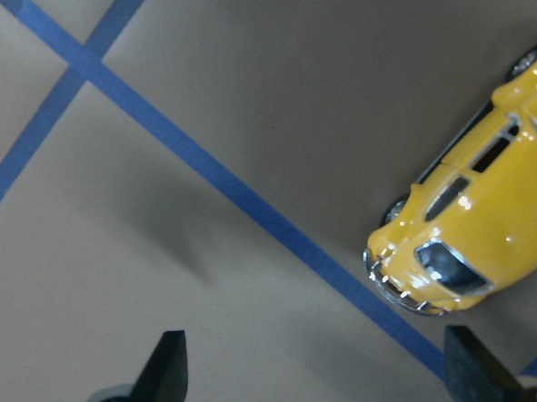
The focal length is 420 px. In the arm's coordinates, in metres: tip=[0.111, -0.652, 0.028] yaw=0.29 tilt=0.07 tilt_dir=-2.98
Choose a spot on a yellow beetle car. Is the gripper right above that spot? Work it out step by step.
Yellow beetle car: at (481, 220)
Where the gripper would land: (311, 308)
Offset right in the picture ≈ 0.058 m
Offset up in the picture ≈ 0.047 m
Picture right, in the arm's axes = (cos(yaw), sin(yaw)) = (cos(0.29), sin(0.29)) = (0.958, 0.286)
Picture up, in the arm's axes = (-sin(yaw), cos(yaw)) = (-0.286, 0.958)
Move = offset right * picture right + offset up * picture up = 0.058 * (0.958, 0.286) + 0.047 * (-0.286, 0.958) = (0.042, 0.062) m
Goal = tip + move = (0.111, -0.652) + (0.042, 0.062) = (0.153, -0.590) m
Distance to move = sqrt(0.042^2 + 0.062^2) = 0.075 m
Lined up (within 0.02 m)? 0.075 >= 0.02, so no
